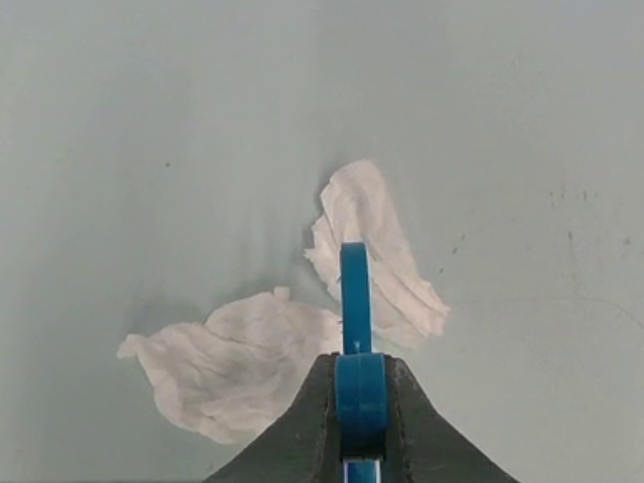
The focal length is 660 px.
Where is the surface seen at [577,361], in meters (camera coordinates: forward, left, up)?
(0.348, -0.141, -0.066)

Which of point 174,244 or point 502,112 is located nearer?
point 174,244

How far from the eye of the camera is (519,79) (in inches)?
16.81

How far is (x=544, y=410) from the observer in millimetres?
335

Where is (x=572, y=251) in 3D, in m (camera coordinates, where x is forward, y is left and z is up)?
(0.376, -0.147, -0.005)

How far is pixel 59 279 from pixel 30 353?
0.041m

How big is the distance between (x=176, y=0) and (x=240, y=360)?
242mm

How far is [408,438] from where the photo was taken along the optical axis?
0.093 meters

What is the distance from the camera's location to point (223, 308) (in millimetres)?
349

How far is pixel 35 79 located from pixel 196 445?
239 millimetres

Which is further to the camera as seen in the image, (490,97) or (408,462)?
(490,97)

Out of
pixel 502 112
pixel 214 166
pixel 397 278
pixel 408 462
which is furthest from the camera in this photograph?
pixel 502 112

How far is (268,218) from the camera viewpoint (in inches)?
14.72

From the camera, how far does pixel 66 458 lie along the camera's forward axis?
1.027ft

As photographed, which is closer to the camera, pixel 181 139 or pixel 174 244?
pixel 174 244

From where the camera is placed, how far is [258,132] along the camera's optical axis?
39.7 centimetres

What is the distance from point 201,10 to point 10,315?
223 mm

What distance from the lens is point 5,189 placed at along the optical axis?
372 mm

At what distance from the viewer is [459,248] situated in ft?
1.223

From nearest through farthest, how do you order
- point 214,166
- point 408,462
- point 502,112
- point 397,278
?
point 408,462, point 397,278, point 214,166, point 502,112

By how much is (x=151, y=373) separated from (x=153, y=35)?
216 millimetres

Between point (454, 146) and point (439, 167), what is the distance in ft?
0.064

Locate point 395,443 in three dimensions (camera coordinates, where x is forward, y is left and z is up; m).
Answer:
(0.093, -0.011, -0.030)
